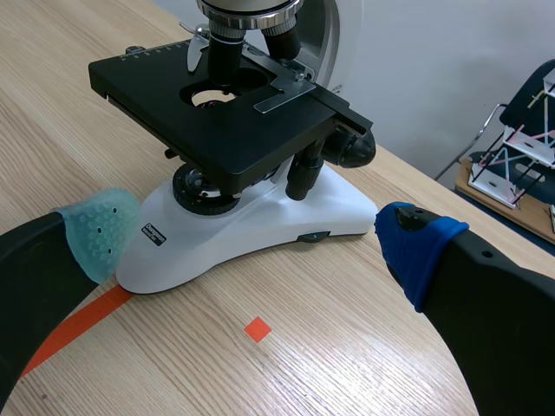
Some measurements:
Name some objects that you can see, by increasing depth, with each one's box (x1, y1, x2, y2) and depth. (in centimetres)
- white and black microscope: [89, 0, 377, 294], 23.5 cm
- red tape strip: [22, 285, 133, 377], 30.4 cm
- small red square: [245, 316, 271, 343], 32.5 cm
- white structure with sticks: [468, 70, 555, 209], 108.6 cm
- brown wooden board: [455, 160, 555, 244], 109.0 cm

